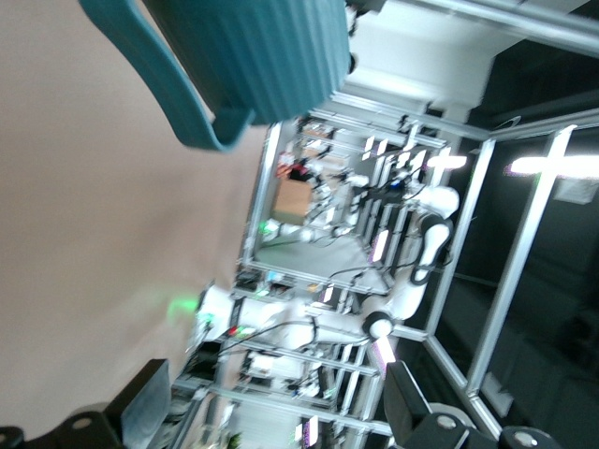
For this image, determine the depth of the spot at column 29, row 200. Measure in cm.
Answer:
37.5 cm from the camera.
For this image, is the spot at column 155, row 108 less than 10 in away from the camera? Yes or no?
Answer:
No.
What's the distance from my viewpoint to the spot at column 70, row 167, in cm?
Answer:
Around 42.5 cm.
